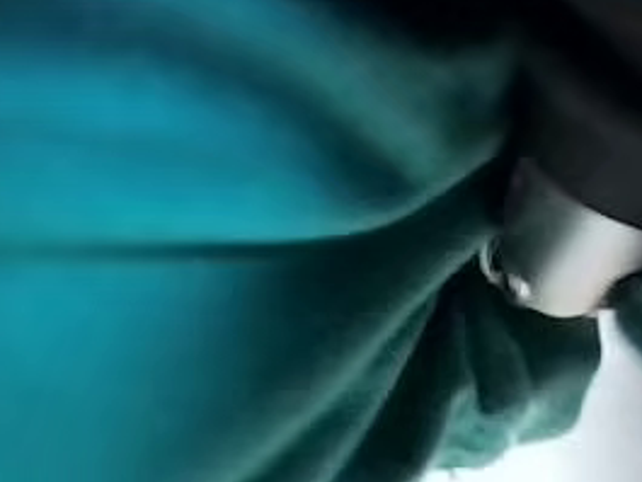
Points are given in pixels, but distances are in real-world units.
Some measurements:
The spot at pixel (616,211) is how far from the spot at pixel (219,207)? 41 millimeters
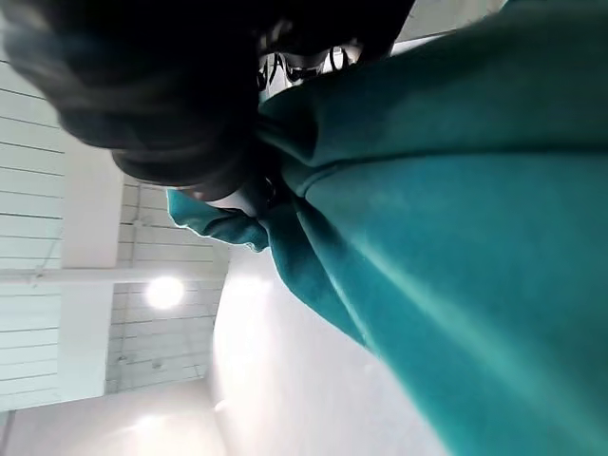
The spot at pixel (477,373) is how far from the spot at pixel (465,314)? 16 millimeters
